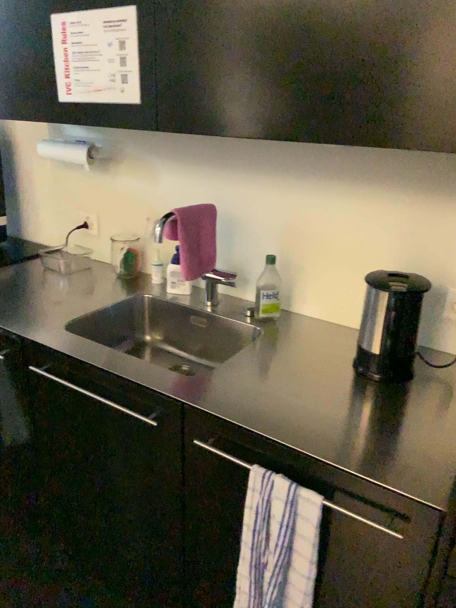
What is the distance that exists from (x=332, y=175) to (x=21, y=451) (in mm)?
1286

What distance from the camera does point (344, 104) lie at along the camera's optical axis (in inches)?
38.6

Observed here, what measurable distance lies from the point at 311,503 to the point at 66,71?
122 centimetres

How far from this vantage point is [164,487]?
1246 millimetres

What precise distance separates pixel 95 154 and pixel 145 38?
745mm

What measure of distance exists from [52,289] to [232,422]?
93 centimetres

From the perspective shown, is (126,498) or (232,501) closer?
(232,501)

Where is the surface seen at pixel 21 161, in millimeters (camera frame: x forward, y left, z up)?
(2125, 865, 571)

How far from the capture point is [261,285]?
152cm

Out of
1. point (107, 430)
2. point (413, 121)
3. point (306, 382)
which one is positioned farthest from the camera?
point (107, 430)

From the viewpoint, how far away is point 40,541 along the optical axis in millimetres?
1721

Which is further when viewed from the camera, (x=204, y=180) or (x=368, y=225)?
(x=204, y=180)

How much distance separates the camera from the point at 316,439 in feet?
3.25

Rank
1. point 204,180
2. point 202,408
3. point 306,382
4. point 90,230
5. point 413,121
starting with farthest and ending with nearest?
1. point 90,230
2. point 204,180
3. point 306,382
4. point 202,408
5. point 413,121

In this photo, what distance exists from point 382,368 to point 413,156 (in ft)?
1.72

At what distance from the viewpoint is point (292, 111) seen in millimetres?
1040

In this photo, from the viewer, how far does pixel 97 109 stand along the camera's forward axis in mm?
1341

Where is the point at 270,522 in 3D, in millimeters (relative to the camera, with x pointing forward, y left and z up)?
(1011, -87, -450)

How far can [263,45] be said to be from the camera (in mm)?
1034

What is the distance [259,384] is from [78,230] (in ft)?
3.92

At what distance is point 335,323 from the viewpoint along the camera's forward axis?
60.4 inches

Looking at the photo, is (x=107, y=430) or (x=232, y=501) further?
(x=107, y=430)

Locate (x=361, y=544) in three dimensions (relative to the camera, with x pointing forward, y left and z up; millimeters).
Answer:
(958, -254, -467)
